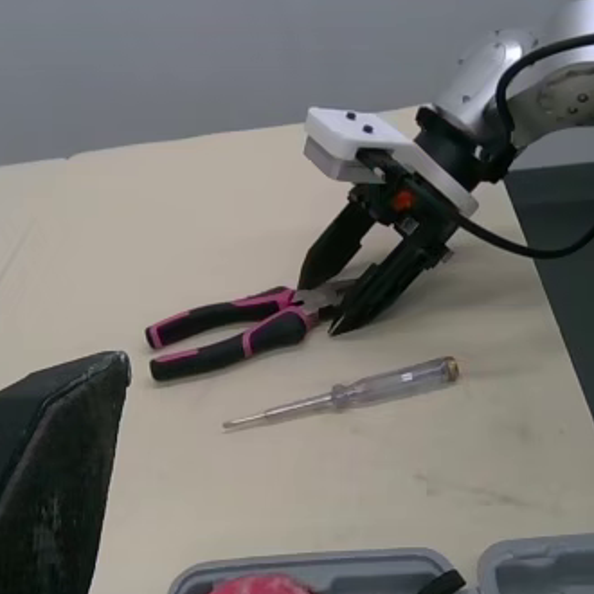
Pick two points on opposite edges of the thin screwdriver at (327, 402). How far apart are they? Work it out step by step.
Real size: about 13.0 cm
Edge pixels: (226, 429), (457, 368)
Size in pixels = sqrt((457 - 226)^2 + (429 - 368)^2) = 239 px
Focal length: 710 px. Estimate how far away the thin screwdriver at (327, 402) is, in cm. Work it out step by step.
Depth = focal length * real size / size in pixels = 710 * 13.0 / 239 = 38.6 cm
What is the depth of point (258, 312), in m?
0.45
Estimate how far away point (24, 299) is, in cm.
51.6
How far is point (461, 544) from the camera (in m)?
0.31
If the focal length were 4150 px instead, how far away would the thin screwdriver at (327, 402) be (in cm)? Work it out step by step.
Depth = focal length * real size / size in pixels = 4150 * 13.0 / 239 = 225.7 cm
